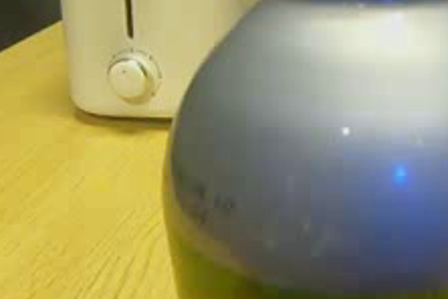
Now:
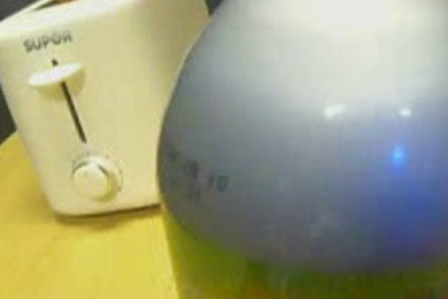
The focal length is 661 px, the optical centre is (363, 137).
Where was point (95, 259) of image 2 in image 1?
[110, 161]
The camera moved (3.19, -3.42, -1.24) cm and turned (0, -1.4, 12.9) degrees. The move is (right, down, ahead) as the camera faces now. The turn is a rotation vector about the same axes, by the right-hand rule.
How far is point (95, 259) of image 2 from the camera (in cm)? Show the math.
Match in image 1: (110, 161)
Lens distortion: too large to triangulate
Depth ≈ 35.4 cm
